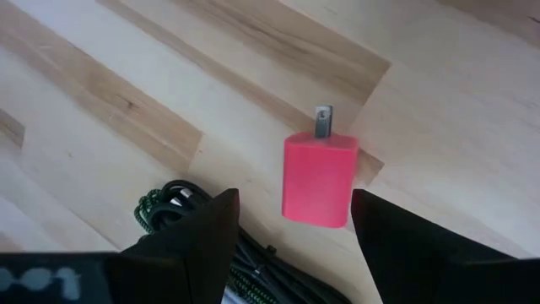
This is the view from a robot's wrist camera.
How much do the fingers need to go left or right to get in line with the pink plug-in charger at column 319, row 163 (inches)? right by 0.4 in
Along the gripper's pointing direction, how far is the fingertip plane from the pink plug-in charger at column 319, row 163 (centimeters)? 2.0 cm
